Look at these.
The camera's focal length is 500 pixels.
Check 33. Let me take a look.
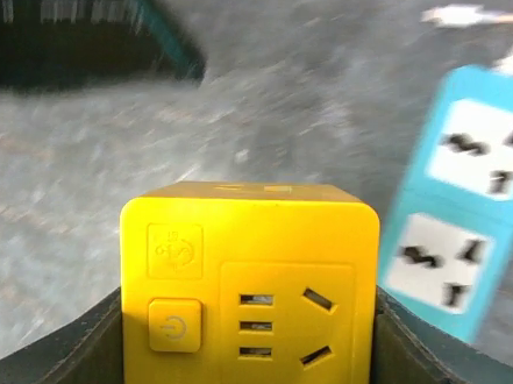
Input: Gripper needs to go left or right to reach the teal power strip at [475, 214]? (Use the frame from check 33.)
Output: right
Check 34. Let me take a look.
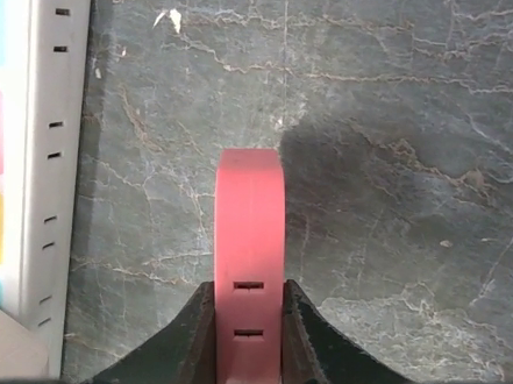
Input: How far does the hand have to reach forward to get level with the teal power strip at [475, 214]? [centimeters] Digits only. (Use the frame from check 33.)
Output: 5.2
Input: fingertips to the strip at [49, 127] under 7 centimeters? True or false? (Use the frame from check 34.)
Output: false
